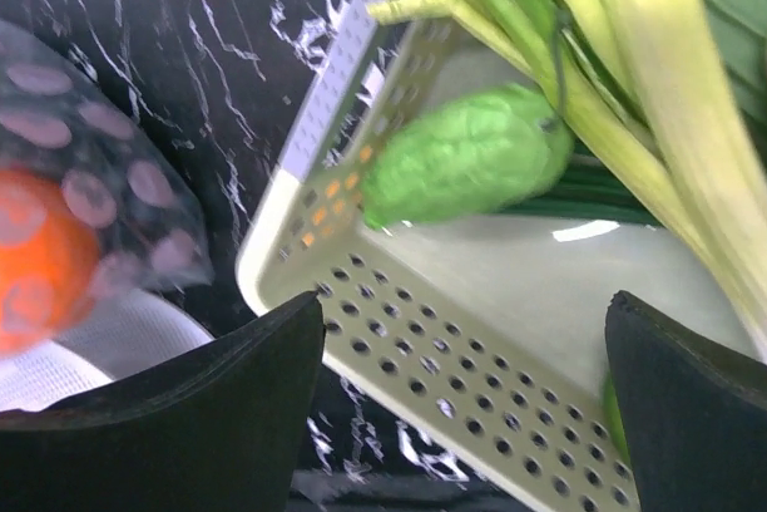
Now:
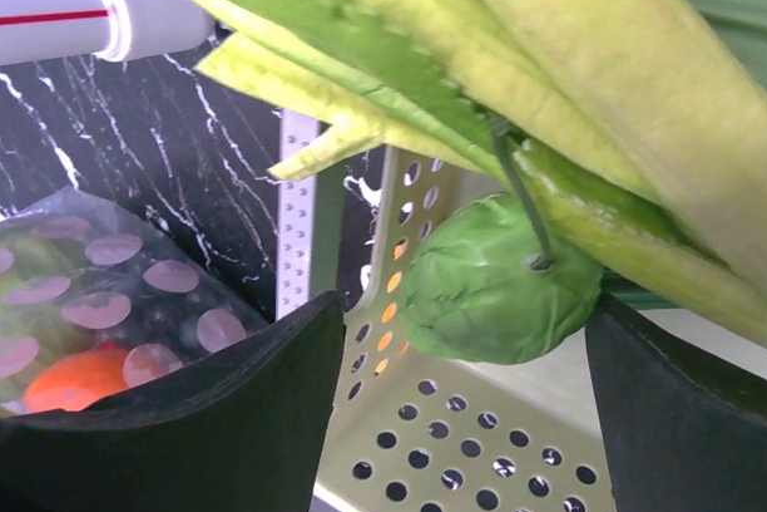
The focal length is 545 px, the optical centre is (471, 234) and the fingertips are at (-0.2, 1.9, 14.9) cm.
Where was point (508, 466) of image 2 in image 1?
[419, 329]
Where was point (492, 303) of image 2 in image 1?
[504, 146]
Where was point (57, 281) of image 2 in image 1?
out of view
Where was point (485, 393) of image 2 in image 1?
[400, 273]
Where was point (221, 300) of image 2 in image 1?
[151, 156]
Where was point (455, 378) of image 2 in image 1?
[376, 257]
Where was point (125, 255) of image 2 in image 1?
[54, 87]
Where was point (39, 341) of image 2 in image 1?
out of view
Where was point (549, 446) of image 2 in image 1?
[450, 322]
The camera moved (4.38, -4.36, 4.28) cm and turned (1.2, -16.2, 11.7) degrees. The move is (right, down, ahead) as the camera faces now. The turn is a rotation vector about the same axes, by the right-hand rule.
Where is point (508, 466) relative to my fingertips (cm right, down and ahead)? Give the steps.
In image 1: (419, 329)
Lens distortion: small
Corrected for the turn = (419, 329) rotated by (-1.2, 16.2, -11.7) degrees = (596, 335)
Disparity in y = 335 − 466 = -131 px
Pixels from centre = 335 − 234 = 101 px
Depth = (focal length × move down − pixels from centre × move ahead) ÷ disparity = (545 × (-4.36) − 101 × 4.28) ÷ (-131) = (-2376.2 − 432.28) ÷ (-131) = -2808.48 ÷ (-131) = 21.4 cm
Right of the camera = (x − centre x) × depth ÷ focal length = (508 − 471) × 21.4 ÷ 545 = 1.5 cm
Down from the camera = (y − centre y) × depth ÷ focal length = (466 − 234) × 21.4 ÷ 545 = 9.1 cm
From the fingertips = (right, down, depth) − fingertips = (1.5, 9.1, 21.4) − (-0.2, 1.9, 14.9) = (1.7, 7.2, 6.5) cm
Between the fingers? no
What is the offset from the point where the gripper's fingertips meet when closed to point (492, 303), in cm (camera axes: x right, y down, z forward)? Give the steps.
In image 1: (504, 146)
Lens distortion: small
Corrected for the turn = (504, 146) rotated by (-1.2, 16.2, -11.7) degrees = (645, 132)
Disparity in y = 132 − 303 = -171 px
Pixels from centre = 132 − 234 = -102 px
Depth = (focal length × move down − pixels from centre × move ahead) ÷ disparity = (545 × (-4.36) − (-102) × 4.28) ÷ (-171) = (-2376.2 − (-436.56)) ÷ (-171) = -1939.64 ÷ (-171) = 11.3 cm
Right of the camera = (x − centre x) × depth ÷ focal length = (492 − 471) × 11.3 ÷ 545 = 0.4 cm
Down from the camera = (y − centre y) × depth ÷ focal length = (303 − 234) × 11.3 ÷ 545 = 1.4 cm
From the fingertips = (right, down, depth) − fingertips = (0.4, 1.4, 11.3) − (-0.2, 1.9, 14.9) = (0.6, -0.5, -3.6) cm
Between the fingers? no
